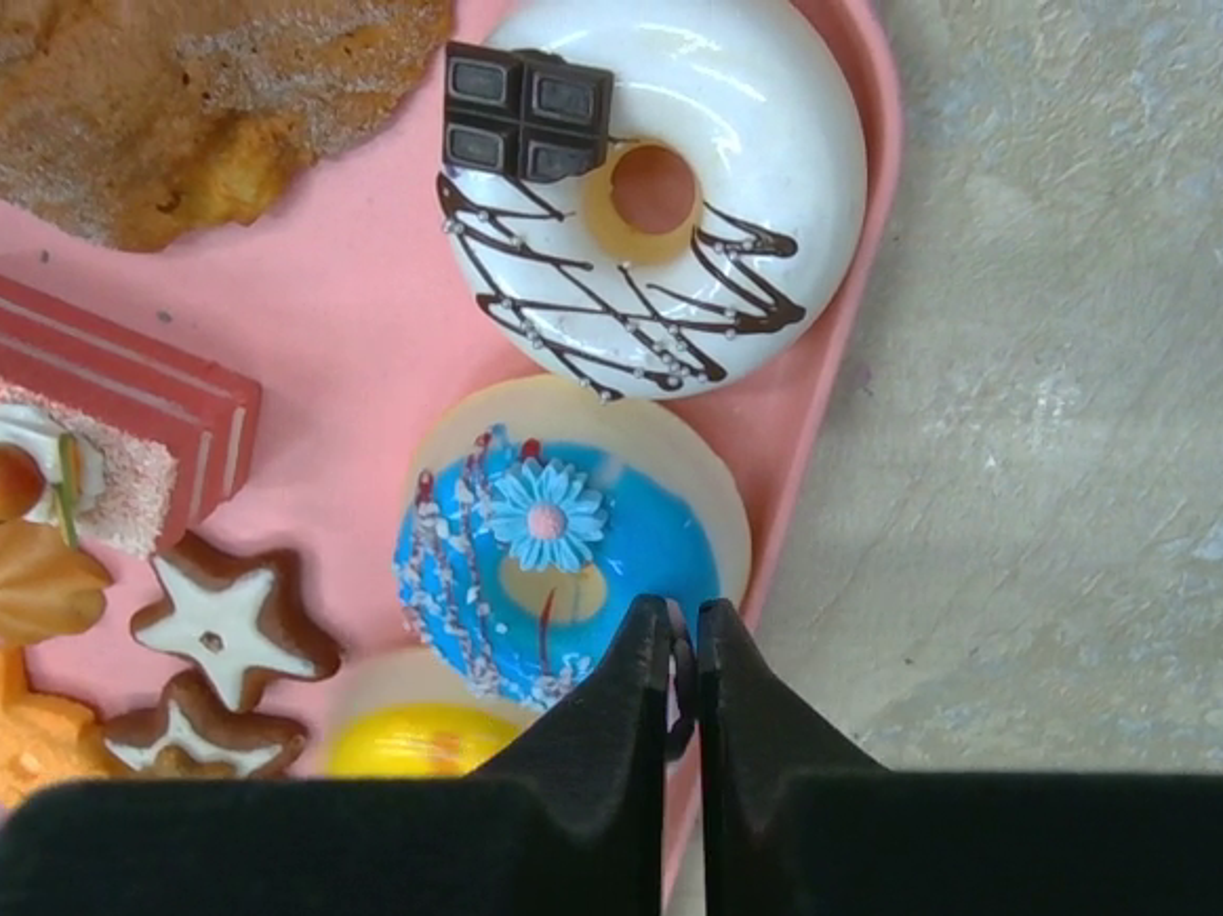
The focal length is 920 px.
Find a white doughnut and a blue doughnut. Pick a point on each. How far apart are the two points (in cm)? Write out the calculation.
White doughnut: at (649, 314), depth ≈ 14.0 cm
Blue doughnut: at (518, 653), depth ≈ 17.4 cm
Difference in the image plane ≈ 6.3 cm
Depth difference = 17.4 - 14.0 = 3.4 cm
Straight-line distance = √(difference in the image plane² + depth difference²) = √(6.3² + 3.4²) = 7.2 cm
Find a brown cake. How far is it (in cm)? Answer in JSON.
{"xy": [135, 114], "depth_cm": 14.3}
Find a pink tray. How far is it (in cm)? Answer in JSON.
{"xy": [321, 295], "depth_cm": 17.7}
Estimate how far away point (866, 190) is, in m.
0.139
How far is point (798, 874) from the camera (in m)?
0.035
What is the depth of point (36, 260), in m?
0.180
